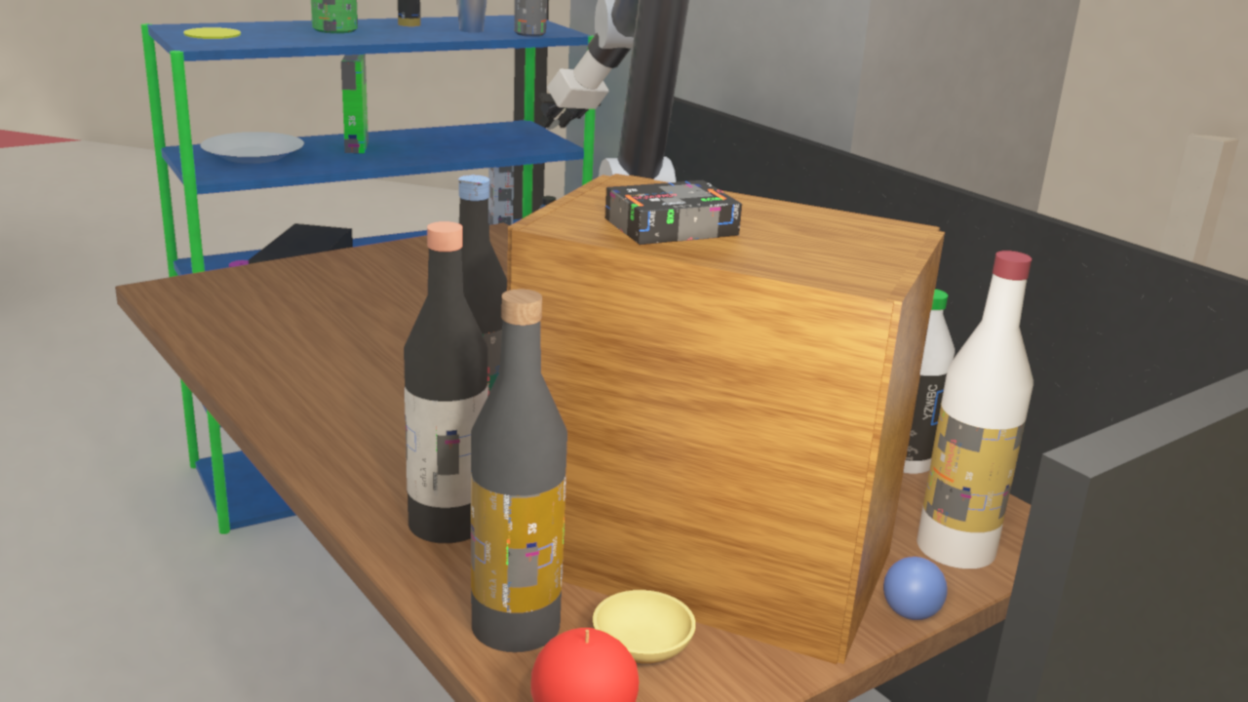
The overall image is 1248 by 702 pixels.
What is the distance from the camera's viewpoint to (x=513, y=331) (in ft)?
2.881

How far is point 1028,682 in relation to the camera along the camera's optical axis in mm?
453

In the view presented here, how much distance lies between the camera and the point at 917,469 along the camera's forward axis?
128.0 cm

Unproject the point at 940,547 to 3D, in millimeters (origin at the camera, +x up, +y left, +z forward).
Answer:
(-187, -302, 1119)

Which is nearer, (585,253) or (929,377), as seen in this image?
(585,253)

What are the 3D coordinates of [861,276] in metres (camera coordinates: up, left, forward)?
(0.057, -0.181, 0.893)

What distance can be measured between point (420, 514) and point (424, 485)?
0.034m

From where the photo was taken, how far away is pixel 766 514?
3.121 feet

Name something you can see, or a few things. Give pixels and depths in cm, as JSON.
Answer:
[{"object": "bottle", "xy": [443, 396], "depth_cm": 104.6}]

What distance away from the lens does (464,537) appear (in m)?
1.113

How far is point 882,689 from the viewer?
6.473 ft

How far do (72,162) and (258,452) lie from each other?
12.780 feet

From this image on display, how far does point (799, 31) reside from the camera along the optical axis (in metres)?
1.985

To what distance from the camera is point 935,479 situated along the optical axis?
1108 millimetres

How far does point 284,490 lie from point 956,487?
670mm

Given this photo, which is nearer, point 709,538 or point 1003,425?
point 709,538

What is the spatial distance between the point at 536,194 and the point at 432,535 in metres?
2.427
